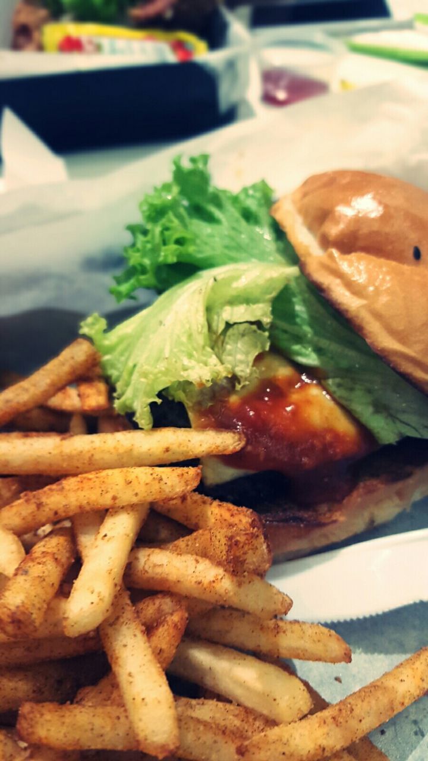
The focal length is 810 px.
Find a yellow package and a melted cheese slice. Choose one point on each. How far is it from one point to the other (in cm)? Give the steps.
Yellow package: pixel (122, 41), depth: about 54.9 cm
Melted cheese slice: pixel (282, 424), depth: about 30.6 cm
Difference in the image plane: about 26.2 cm
Depth difference = 54.9 - 30.6 = 24.3 cm
Total distance = sqrt(difference in the image plane^2 + depth difference^2) = sqrt(26.2^2 + 24.3^2) = 35.7 cm
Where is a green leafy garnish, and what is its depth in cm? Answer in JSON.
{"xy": [190, 337], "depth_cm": 30.7}
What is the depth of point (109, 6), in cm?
59.1
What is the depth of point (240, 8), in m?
0.718
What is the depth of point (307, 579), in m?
0.312
